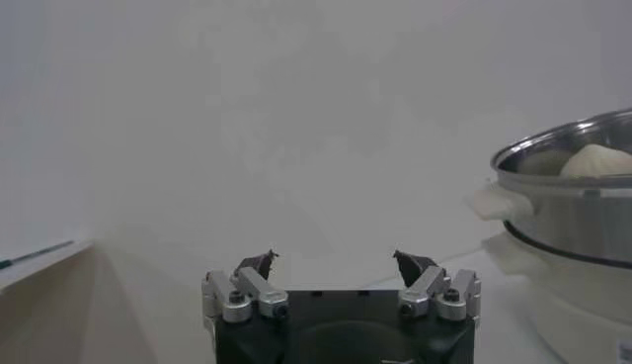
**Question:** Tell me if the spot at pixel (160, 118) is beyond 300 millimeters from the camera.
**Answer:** Yes.

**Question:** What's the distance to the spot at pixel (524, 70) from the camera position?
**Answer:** 572 millimeters.

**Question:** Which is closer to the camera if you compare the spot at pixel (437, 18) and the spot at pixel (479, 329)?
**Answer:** The spot at pixel (479, 329).

